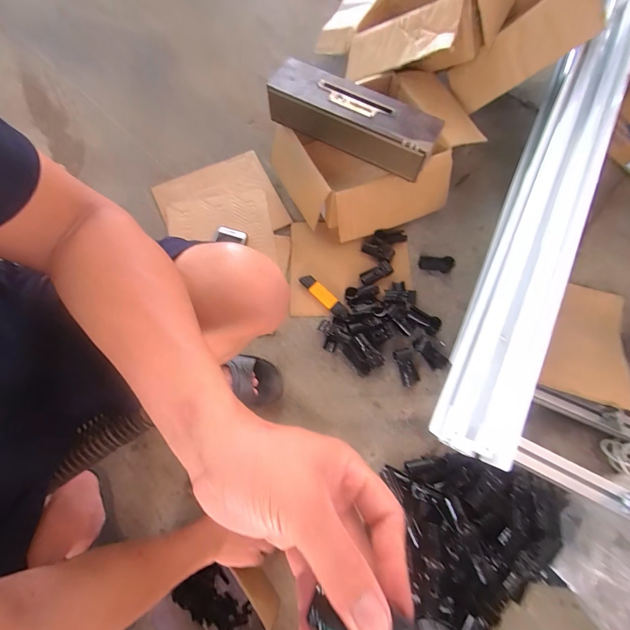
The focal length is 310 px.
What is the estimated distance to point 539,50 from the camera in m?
0.768

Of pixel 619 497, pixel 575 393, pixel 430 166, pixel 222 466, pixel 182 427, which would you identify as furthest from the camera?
pixel 430 166

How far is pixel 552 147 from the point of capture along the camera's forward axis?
67.7cm

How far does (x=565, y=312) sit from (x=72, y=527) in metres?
1.051

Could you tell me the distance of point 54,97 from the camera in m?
1.022

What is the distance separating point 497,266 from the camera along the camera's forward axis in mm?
617

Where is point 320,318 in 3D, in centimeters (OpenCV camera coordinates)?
(1.4, 0.7, 73.2)

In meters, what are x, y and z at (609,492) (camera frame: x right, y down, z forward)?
(0.488, 0.295, 0.513)

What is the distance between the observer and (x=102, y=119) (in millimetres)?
971

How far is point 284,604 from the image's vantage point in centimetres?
57.2

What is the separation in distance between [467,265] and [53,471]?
913 millimetres

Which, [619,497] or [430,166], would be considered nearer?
[619,497]

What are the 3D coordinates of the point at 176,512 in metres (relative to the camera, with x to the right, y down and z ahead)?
(-0.269, 0.383, 0.599)

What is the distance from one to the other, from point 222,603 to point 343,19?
1.605 m

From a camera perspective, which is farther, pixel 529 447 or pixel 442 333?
pixel 442 333

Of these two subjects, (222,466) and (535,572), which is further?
(535,572)

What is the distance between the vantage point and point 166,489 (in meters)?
0.614

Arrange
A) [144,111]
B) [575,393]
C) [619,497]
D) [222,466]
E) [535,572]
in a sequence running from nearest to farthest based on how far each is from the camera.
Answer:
[222,466] → [619,497] → [535,572] → [575,393] → [144,111]

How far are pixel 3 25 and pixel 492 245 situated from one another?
200.7cm

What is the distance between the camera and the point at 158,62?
107.9cm

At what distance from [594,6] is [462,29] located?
28.3 cm

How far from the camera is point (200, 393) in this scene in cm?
20.7

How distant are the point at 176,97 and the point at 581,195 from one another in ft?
3.938
